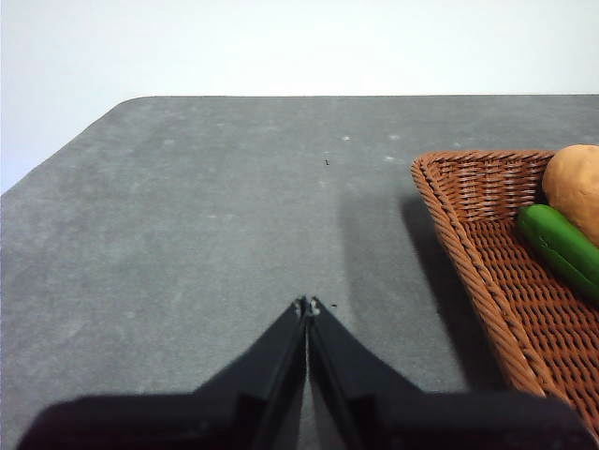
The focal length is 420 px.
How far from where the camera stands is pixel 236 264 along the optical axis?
1.125ft

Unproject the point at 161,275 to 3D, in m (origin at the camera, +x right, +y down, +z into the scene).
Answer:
(-0.113, 0.038, 0.331)

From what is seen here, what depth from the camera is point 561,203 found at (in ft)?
1.09

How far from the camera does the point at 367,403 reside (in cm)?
6.1

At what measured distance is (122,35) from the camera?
0.68 metres

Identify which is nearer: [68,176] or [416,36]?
[68,176]

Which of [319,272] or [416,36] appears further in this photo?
[416,36]

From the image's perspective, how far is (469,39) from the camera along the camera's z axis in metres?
0.71

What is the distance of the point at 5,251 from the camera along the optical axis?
35.8cm

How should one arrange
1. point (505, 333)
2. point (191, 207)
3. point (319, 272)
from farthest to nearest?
point (191, 207) → point (319, 272) → point (505, 333)

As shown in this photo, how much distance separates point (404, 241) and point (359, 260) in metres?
0.05

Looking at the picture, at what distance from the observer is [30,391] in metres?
0.24

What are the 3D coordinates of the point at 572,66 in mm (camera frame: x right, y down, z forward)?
(459, -275, 735)

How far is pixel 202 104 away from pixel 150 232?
39.0 cm

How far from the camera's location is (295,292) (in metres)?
0.31

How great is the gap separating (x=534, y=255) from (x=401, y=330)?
13.1 centimetres

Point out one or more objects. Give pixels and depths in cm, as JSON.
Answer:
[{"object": "wicker basket", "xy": [468, 252], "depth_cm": 25.1}]

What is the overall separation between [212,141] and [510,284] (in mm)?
410
